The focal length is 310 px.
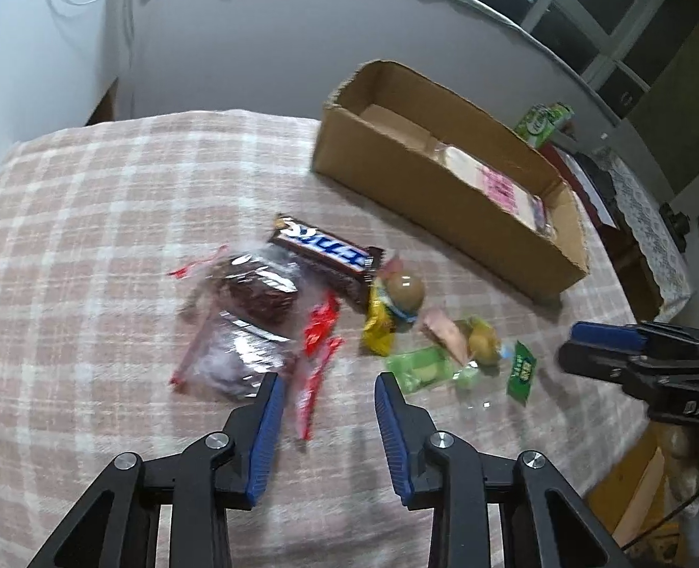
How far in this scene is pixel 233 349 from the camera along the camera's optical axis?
0.13 metres

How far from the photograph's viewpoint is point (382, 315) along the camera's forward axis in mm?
181

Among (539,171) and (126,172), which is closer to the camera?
(126,172)

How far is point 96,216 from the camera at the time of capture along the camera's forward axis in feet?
0.53

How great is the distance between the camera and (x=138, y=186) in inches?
7.16

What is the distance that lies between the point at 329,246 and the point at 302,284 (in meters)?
0.04

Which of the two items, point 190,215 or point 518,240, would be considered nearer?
point 190,215

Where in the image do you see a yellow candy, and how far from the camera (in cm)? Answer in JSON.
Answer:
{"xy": [379, 326], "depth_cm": 17.9}

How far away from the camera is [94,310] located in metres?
0.14

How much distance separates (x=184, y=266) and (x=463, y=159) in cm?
24.8

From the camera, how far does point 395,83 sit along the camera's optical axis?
295 millimetres

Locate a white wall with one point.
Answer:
[234,37]

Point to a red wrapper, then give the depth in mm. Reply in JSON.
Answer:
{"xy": [318, 328], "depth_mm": 156}

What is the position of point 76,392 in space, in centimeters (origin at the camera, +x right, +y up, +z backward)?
(-14.4, -5.6, -11.1)

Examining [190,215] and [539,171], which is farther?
[539,171]

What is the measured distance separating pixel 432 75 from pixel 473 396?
750 mm

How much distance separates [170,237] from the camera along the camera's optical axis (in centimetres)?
17.4

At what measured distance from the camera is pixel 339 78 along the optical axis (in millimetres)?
611

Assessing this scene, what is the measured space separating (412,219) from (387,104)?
170 millimetres

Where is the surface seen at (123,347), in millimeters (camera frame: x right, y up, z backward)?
(-121, -33, -134)
